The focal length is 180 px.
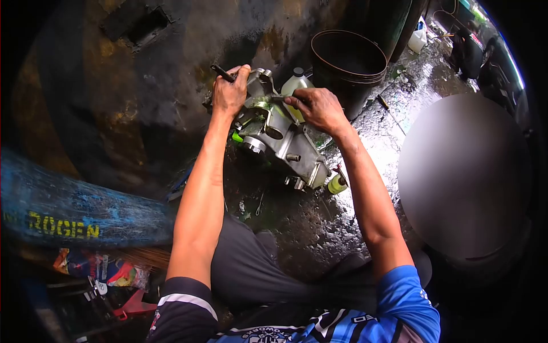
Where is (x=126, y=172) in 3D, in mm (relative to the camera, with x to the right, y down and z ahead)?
(-569, -9, 537)

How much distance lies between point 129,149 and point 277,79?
0.724 m

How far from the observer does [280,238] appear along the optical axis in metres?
0.718

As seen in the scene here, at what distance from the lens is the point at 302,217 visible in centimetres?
72.2

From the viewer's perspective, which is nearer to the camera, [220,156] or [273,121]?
[220,156]

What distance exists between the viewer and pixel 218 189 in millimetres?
320

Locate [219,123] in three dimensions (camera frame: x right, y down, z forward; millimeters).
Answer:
(-91, -97, 313)

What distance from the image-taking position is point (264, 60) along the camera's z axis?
24.35 inches

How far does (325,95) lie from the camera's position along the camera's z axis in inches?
11.78

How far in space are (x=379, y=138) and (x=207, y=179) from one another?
0.813m

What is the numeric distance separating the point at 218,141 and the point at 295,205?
504 millimetres

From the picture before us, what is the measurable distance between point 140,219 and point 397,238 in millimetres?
736

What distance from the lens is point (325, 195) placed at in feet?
2.391

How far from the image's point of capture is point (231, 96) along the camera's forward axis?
30.3 cm

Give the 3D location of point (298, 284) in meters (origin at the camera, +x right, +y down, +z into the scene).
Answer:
(0.078, 0.278, 0.383)

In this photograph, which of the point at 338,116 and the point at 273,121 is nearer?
the point at 338,116

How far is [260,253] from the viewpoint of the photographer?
40.6 centimetres

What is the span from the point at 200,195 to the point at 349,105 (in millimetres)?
637

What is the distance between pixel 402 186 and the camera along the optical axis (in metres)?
0.684

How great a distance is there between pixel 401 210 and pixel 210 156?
843 mm
